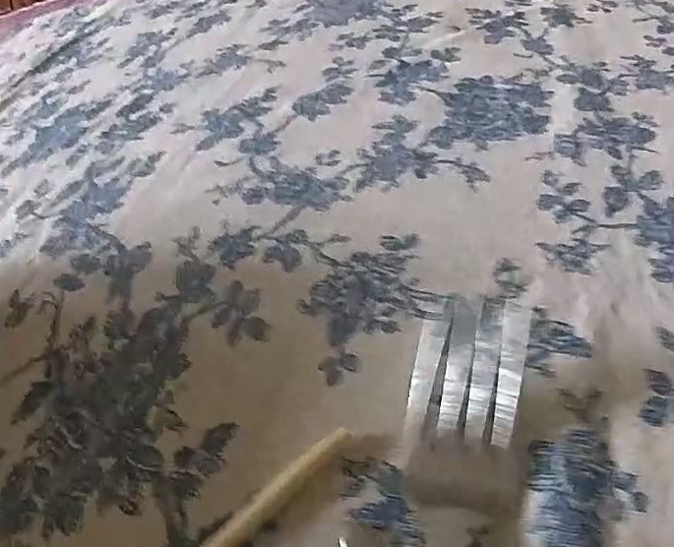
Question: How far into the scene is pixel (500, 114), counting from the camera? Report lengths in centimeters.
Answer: 25.4 cm

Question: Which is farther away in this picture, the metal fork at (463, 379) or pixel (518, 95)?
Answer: pixel (518, 95)

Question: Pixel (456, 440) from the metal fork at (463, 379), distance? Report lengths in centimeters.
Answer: 1.9 cm

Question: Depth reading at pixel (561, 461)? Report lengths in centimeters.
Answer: 13.5 cm

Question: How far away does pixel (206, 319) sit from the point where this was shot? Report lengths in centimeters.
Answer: 18.8 cm

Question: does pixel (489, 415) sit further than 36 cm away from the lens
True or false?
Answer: false

